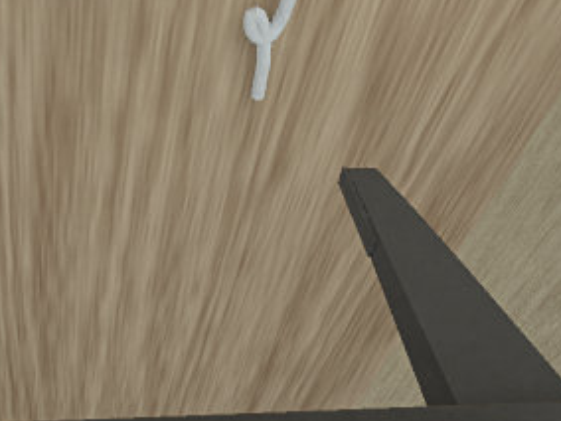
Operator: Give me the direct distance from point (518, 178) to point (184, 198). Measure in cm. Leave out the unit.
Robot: 171.7
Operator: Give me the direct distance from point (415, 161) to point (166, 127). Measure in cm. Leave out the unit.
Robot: 14.6
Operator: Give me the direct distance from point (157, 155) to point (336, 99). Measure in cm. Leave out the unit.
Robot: 9.9
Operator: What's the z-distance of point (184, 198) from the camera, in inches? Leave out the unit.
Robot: 15.1
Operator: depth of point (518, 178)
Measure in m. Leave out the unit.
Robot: 1.962
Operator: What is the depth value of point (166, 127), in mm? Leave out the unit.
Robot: 338
